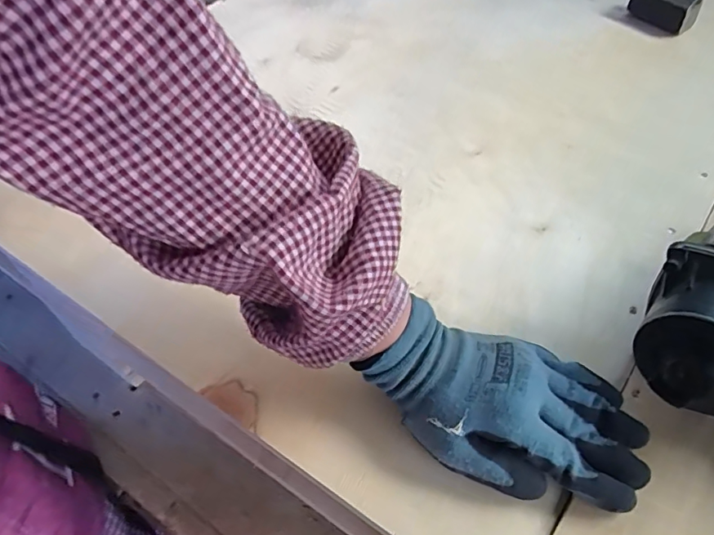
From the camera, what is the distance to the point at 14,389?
1.436ft

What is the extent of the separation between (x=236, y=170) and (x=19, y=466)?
29.3 centimetres

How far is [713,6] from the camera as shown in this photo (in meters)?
0.693

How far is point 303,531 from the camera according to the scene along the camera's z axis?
445 mm

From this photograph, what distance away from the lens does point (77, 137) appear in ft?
0.714

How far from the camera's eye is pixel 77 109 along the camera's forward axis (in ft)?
0.692

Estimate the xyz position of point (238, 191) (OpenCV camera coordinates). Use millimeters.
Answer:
(-49, -32, 235)

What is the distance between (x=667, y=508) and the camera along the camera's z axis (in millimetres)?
267

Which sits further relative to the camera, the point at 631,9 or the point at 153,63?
the point at 631,9

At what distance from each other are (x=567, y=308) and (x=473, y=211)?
11.8cm

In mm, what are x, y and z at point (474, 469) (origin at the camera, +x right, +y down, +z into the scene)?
(67, 115, 273)

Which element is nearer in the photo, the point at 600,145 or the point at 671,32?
the point at 600,145

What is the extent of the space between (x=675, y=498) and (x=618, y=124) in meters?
0.395

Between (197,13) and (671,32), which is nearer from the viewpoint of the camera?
(197,13)

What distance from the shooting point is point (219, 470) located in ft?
1.590

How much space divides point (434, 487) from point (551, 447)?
73 mm

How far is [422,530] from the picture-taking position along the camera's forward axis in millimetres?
272

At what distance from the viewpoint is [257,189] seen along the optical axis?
240 mm

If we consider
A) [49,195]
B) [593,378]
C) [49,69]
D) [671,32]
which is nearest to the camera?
[49,69]

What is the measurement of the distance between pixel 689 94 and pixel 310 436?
561mm

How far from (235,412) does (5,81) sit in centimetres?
20.9

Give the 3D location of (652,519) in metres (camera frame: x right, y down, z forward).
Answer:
(0.173, 0.148, 0.264)

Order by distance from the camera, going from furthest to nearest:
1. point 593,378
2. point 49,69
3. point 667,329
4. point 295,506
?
point 295,506 > point 593,378 > point 667,329 > point 49,69
